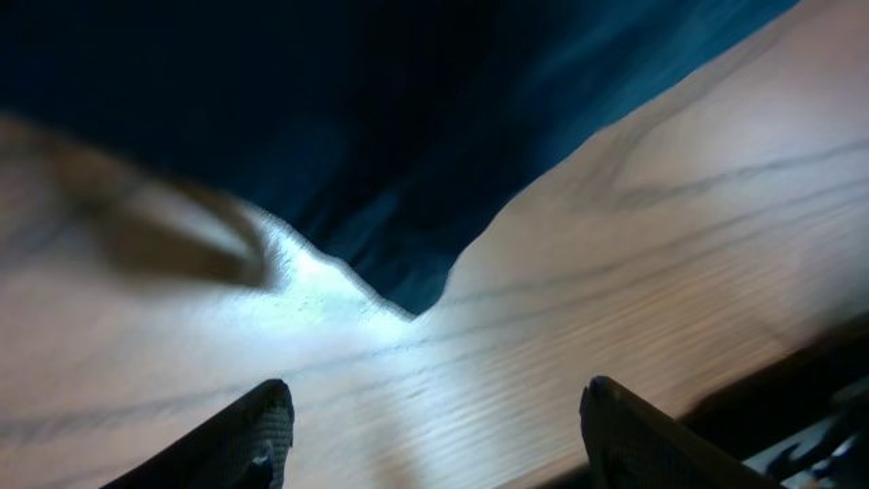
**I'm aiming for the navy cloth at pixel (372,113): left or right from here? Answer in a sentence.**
With respect to the fingers, the navy cloth at pixel (372,113) is located on the left.

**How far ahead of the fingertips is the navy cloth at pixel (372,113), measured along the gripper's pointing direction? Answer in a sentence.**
Looking down the gripper's axis, the fingertips are behind the navy cloth at pixel (372,113) by 3.5 centimeters.

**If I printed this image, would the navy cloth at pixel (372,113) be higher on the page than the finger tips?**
Yes.

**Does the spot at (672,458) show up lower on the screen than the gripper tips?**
Yes.

